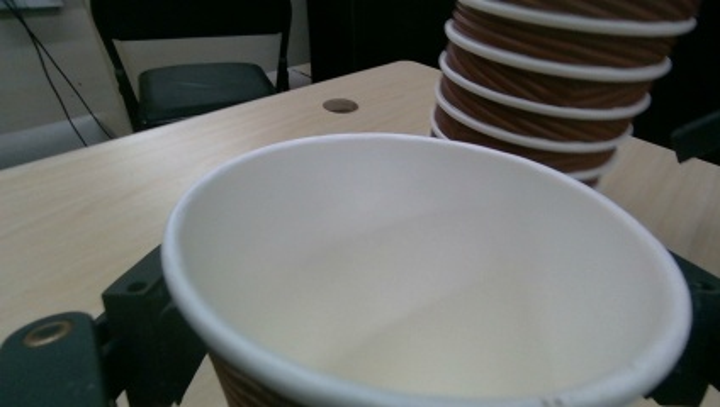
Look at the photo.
**What distance is the point at x=29, y=175 from the camera at?
(1) 97cm
(2) 58cm
(3) 34cm
(4) 20cm**
(3)

**Guess how far the point at x=432, y=187 is from the lens.
(1) 3cm
(2) 6cm
(3) 22cm
(4) 11cm**
(4)

**Does the point at x=243, y=95 appear closer to the camera than the point at x=114, y=233 in this picture?
(1) No
(2) Yes**
(1)

